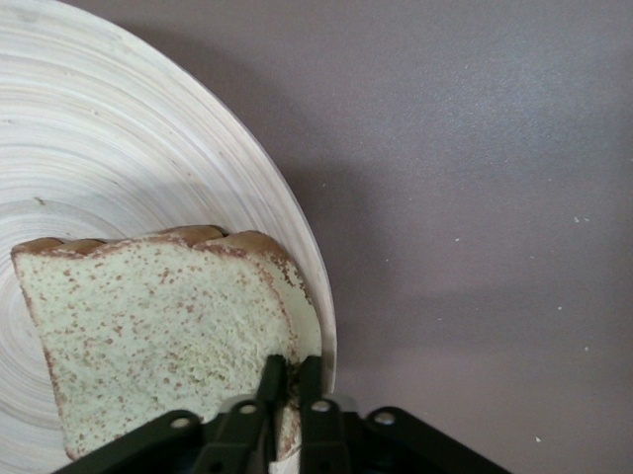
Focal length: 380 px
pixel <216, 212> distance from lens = 172 mm
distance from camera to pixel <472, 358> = 205 mm
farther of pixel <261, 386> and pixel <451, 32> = pixel <451, 32>
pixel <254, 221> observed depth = 164 mm
